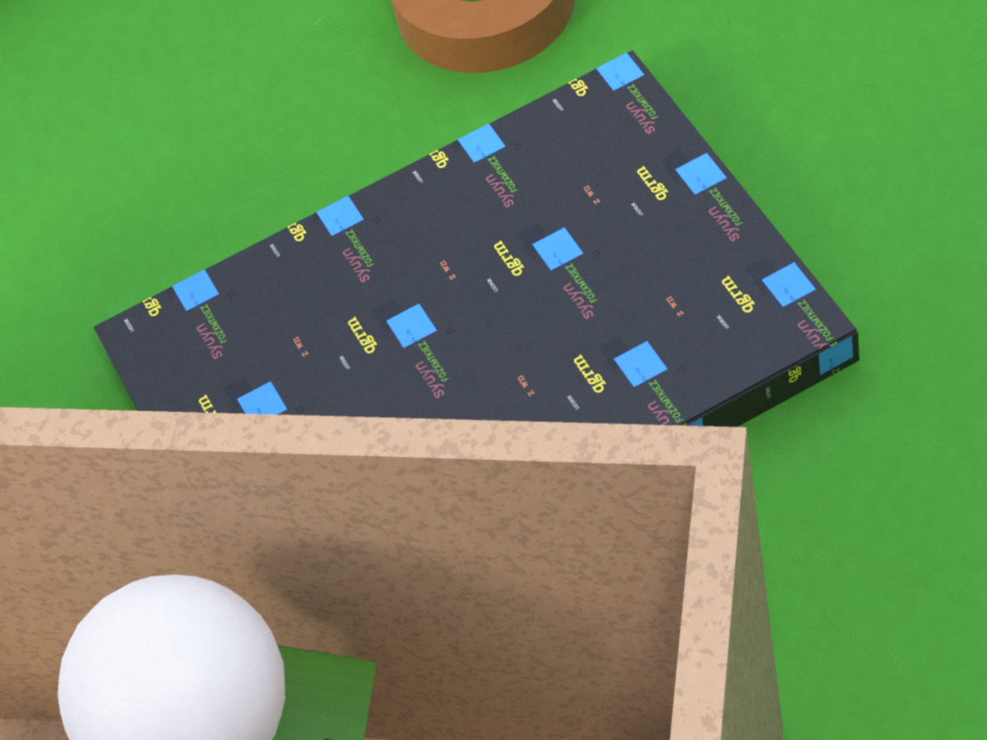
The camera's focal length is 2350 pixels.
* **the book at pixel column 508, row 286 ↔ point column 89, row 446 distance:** 23.0 centimeters.
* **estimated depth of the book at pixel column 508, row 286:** 78.6 centimeters.
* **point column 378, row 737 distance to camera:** 71.6 centimeters.
